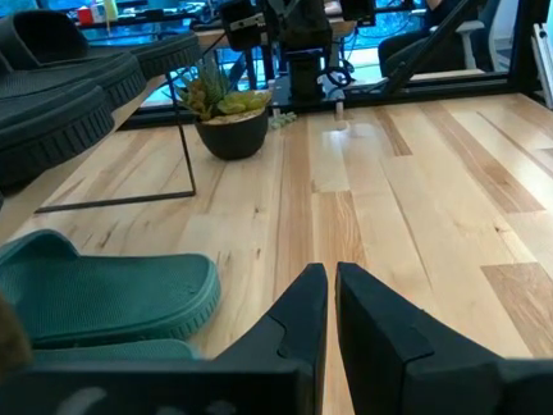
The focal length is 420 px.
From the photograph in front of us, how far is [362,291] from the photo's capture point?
0.085 metres

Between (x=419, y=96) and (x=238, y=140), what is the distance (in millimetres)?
353

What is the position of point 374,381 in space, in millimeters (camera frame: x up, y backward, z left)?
(-31, -73, -18)

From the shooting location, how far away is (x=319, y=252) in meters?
0.366

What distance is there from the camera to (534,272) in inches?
12.19

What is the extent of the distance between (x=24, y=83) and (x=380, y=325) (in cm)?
27.2

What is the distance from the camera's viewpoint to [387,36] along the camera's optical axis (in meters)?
2.510

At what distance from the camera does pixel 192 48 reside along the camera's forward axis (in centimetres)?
35.0

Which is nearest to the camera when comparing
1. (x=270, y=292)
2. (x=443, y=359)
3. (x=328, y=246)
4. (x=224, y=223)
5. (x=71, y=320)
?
(x=443, y=359)

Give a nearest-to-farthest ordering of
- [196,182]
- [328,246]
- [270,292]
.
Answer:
1. [270,292]
2. [328,246]
3. [196,182]

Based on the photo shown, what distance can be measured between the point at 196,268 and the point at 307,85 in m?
0.468

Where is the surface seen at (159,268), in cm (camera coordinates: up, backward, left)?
(-4.9, -33.6, 9.3)

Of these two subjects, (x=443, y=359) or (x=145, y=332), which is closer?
(x=443, y=359)

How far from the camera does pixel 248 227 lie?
1.373 ft

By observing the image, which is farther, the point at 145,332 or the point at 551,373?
the point at 145,332

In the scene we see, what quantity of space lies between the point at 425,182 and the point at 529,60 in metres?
0.384

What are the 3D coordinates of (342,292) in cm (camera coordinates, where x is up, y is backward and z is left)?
(-1.9, -9.2, -1.5)

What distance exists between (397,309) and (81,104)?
0.540 feet

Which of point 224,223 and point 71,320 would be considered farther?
point 224,223

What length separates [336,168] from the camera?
20.37 inches

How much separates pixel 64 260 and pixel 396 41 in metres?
2.432

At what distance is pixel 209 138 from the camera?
558mm

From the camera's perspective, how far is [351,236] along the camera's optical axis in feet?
1.256
